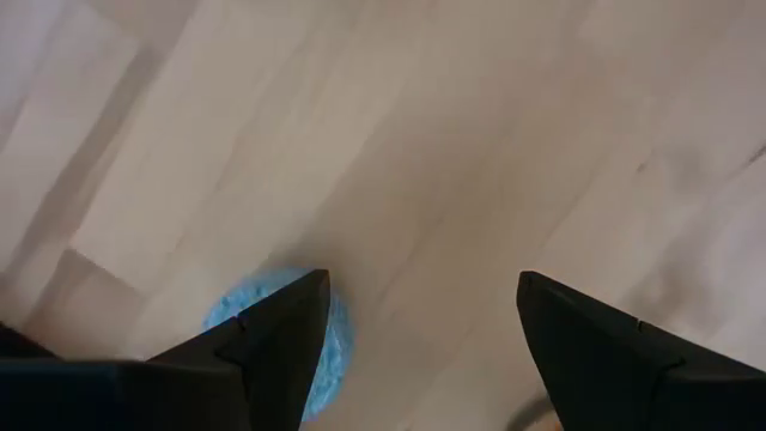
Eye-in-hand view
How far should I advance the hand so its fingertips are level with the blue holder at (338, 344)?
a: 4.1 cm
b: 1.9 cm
a: 4.1 cm
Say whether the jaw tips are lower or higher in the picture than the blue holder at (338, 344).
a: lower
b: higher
b: higher
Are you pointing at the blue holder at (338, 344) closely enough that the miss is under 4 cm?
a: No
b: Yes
a: No
